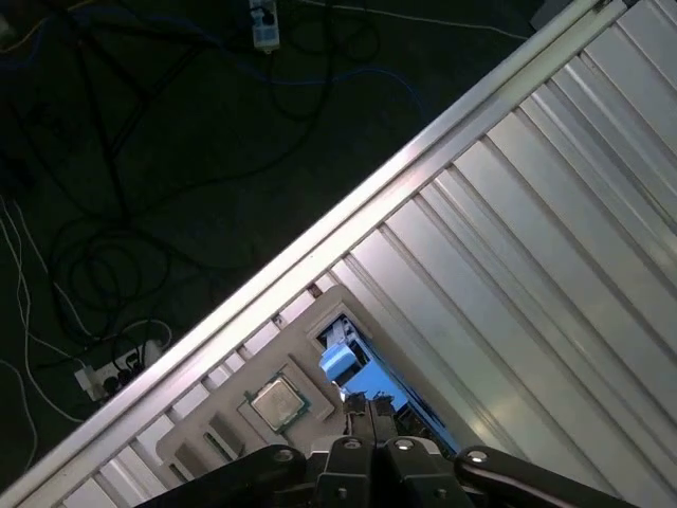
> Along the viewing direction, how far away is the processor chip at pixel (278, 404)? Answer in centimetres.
Roughly 33.4 centimetres
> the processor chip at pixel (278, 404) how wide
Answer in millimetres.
Roughly 34 millimetres
